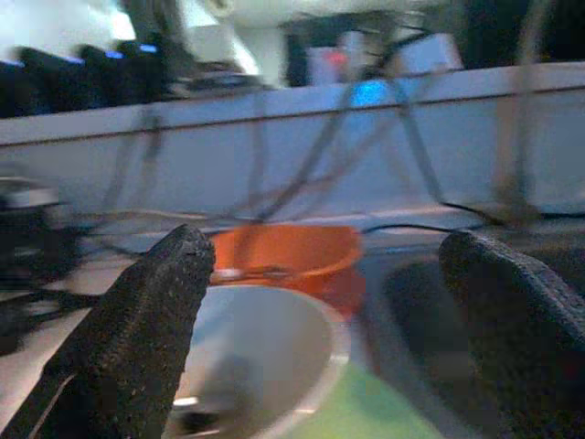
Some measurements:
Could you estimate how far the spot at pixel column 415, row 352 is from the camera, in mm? 293
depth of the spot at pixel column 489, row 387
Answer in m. 0.077
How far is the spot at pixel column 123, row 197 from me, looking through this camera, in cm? 55.6
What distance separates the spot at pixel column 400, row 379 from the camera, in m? 0.261
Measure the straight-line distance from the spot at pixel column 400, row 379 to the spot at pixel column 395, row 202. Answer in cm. 33.1
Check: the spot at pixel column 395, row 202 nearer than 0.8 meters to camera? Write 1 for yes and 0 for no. 1
